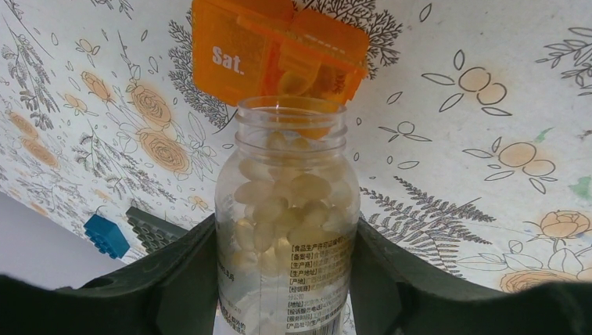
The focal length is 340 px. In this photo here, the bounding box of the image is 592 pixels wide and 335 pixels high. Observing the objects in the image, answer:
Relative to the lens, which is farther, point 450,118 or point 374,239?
point 450,118

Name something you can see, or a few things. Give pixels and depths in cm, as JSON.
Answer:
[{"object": "bottle", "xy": [288, 180], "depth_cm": 10.1}, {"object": "orange box", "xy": [278, 49], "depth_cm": 10.4}]

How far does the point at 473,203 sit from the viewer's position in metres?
0.15

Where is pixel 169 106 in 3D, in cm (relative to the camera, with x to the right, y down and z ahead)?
(-7.1, -3.4, 18.8)

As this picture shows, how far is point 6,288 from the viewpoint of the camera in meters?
0.04

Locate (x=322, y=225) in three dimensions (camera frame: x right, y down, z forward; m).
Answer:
(0.008, 0.018, 0.102)

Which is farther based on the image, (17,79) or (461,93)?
(17,79)

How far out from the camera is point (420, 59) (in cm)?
11.6

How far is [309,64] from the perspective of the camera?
10.3 centimetres

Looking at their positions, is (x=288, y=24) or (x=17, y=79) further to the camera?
(x=17, y=79)

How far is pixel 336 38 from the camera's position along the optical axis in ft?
0.35

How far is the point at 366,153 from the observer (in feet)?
0.52

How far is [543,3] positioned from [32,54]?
10.04 inches

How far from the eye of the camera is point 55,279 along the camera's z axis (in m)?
0.55

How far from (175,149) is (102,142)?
0.07 m

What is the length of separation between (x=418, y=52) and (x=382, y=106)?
0.086 feet

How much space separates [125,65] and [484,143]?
6.92 inches

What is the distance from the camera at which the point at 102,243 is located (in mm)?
394
